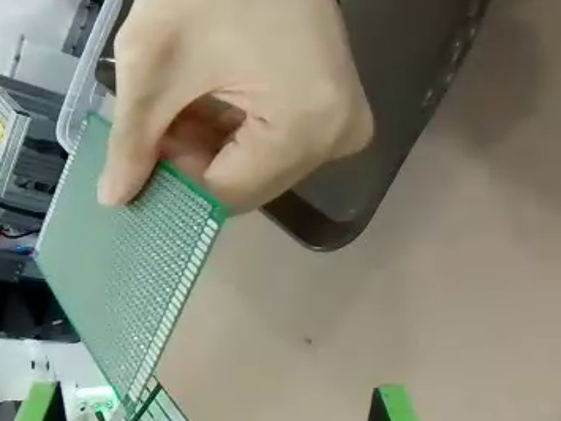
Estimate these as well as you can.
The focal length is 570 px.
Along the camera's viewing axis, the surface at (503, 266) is 0.442 metres out.
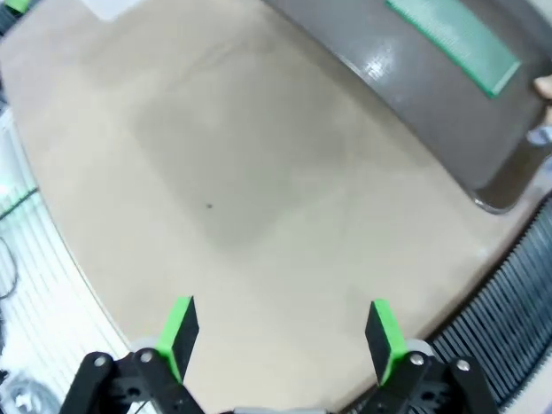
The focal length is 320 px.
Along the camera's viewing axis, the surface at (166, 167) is 0.368 metres out.
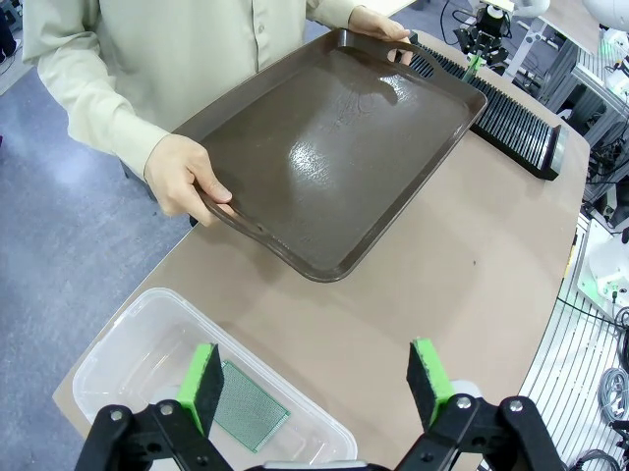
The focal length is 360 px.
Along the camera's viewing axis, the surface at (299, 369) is 0.477 metres out.
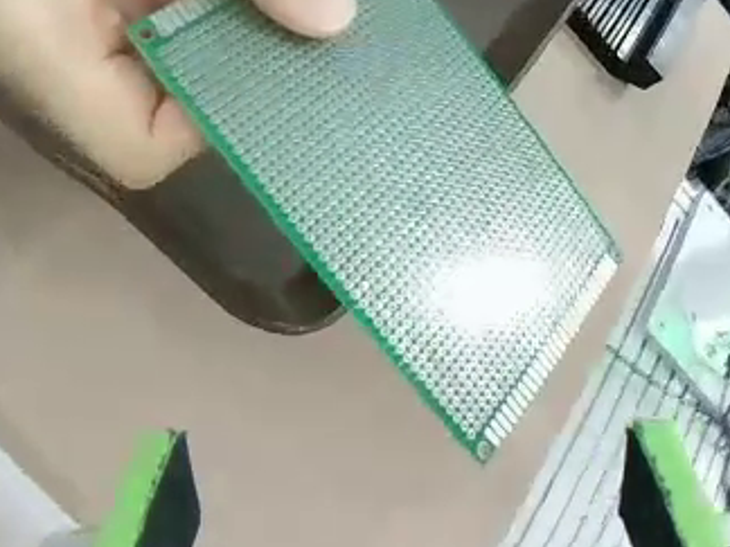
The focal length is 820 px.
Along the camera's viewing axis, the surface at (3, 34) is 0.177 metres out.
